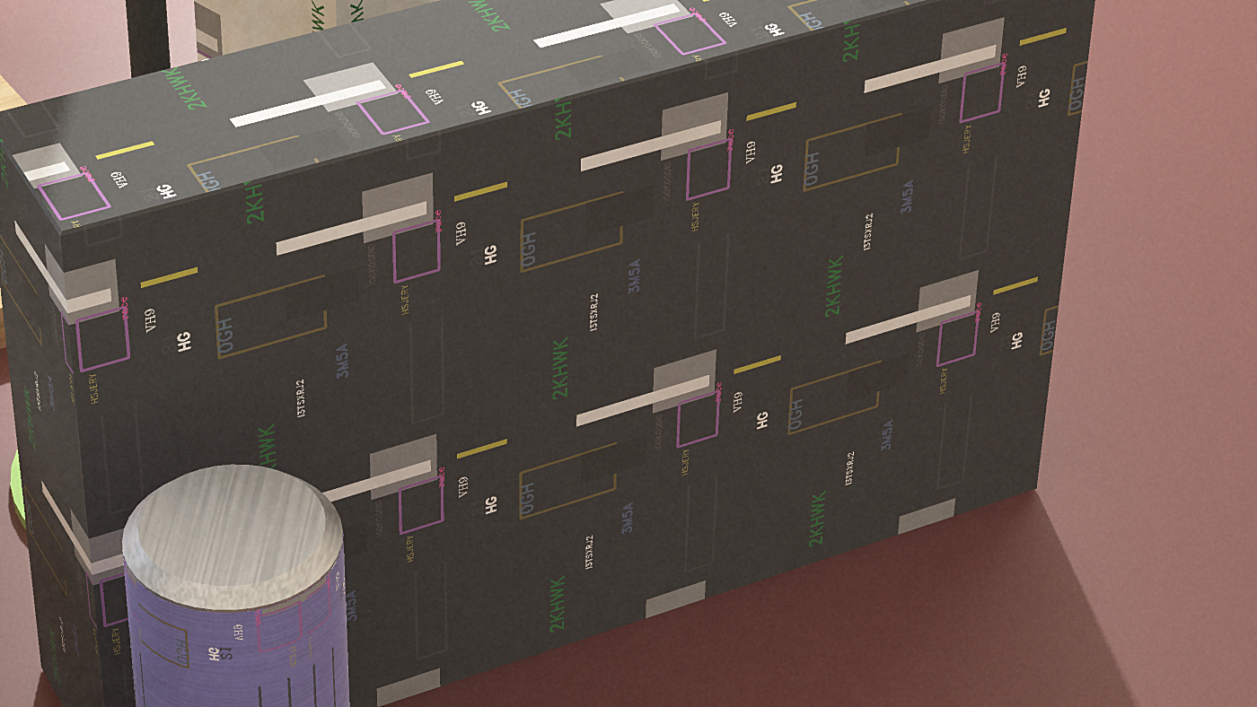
**Question:** Which is the far one, the spot at 354,412 or the spot at 1076,232?
**Answer:** spot at 1076,232

**Question:** Which would the camera see as farther away: the spot at 892,55 or the spot at 1087,194?
**Answer:** spot at 1087,194

**Question:** How far is the spot at 996,229 from me, looking through this camera in cm?
**Answer:** 101

**Question:** If I'm looking through this camera, how far away is the spot at 680,371 in cm?
**Answer:** 98

